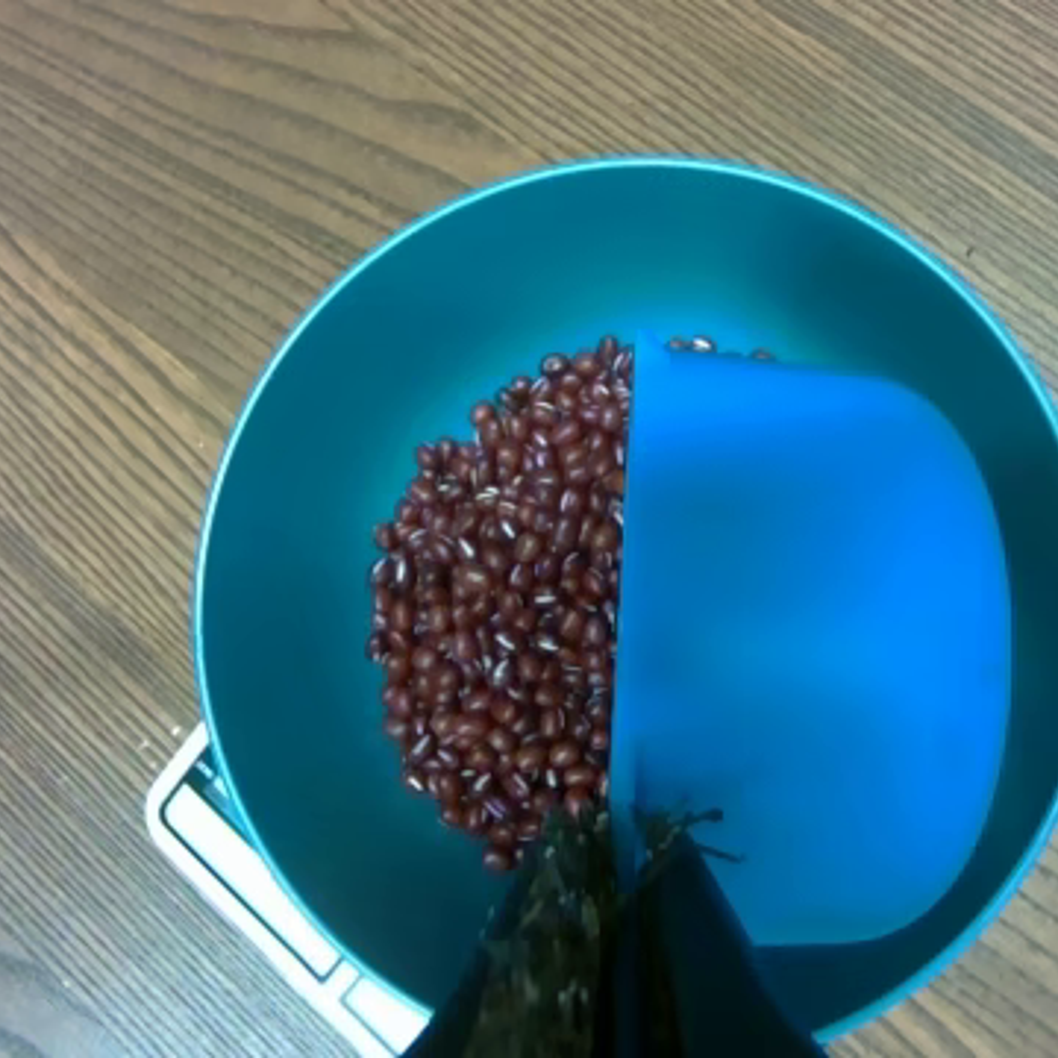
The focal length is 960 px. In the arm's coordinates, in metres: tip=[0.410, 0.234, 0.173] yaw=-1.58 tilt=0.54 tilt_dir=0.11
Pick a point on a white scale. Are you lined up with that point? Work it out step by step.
White scale: at (213, 830)
Spot straight below the gripper: (686, 713)
Offset right in the picture ≈ -0.133 m
Offset up in the picture ≈ -0.033 m
Picture right, in the arm's axes = (cos(yaw), sin(yaw)) = (cos(-1.58), sin(-1.58)) = (-0.009, -1.000)
Picture up, in the arm's axes = (-sin(yaw), cos(yaw)) = (1.000, -0.009)
Move = offset right × picture right + offset up × picture up = -0.133 × (-0.009, -1.000) + (-0.033) × (1.000, -0.009) = (-0.032, 0.133) m
New position = tip + move = (0.410, 0.234) + (-0.032, 0.133) = (0.378, 0.367) m
Distance to move = √((-0.032)² + 0.133²) = 0.137 m
Lined up (within 0.02 m)? 0.137 ≥ 0.02, so no
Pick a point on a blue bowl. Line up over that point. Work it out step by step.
Blue bowl: at (295, 442)
Spot straight below the gripper: (686, 713)
Offset right in the picture ≈ -0.080 m
Offset up in the picture ≈ 0.062 m
Picture right, in the arm's axes = (cos(yaw), sin(yaw)) = (cos(-1.58), sin(-1.58)) = (-0.009, -1.000)
Picture up, in the arm's axes = (-sin(yaw), cos(yaw)) = (1.000, -0.009)
Move = offset right × picture right + offset up × picture up = -0.080 × (-0.009, -1.000) + 0.062 × (1.000, -0.009) = (0.063, 0.079) m
New position = tip + move = (0.410, 0.234) + (0.063, 0.079) = (0.473, 0.313) m
Distance to move = √(0.063² + 0.079²) = 0.101 m
Lined up to begin with (within 0.02 m)? 0.101 ≥ 0.02, so no
